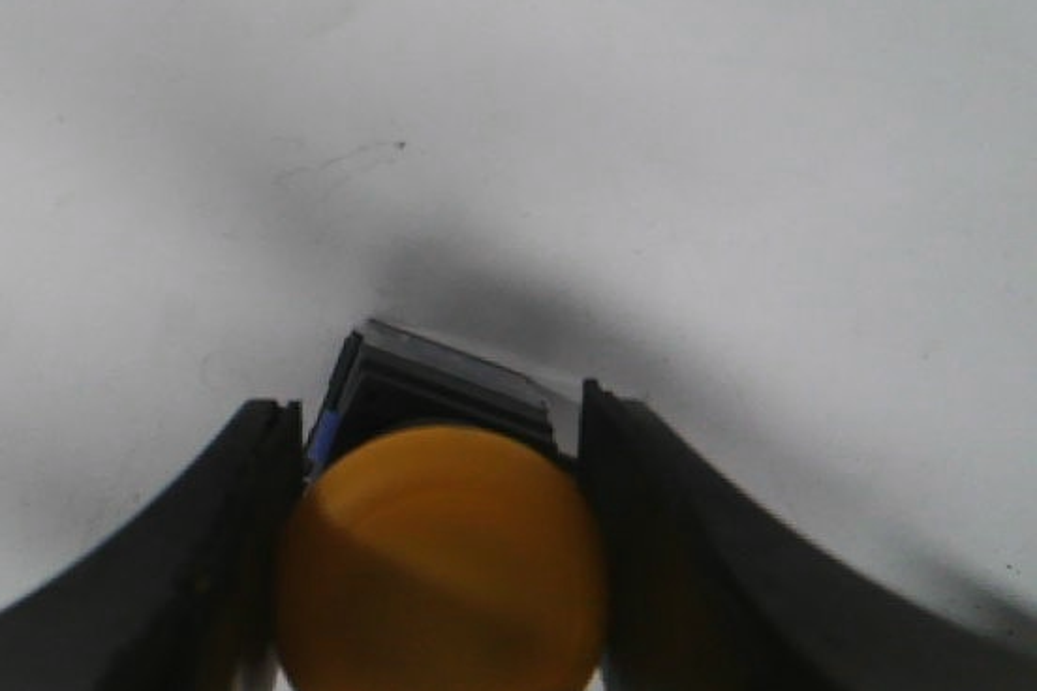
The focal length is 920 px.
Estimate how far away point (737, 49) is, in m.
0.173
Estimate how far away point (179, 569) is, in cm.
7.8
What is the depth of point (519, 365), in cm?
17.6
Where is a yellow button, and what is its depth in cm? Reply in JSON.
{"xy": [442, 583], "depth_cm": 10.1}
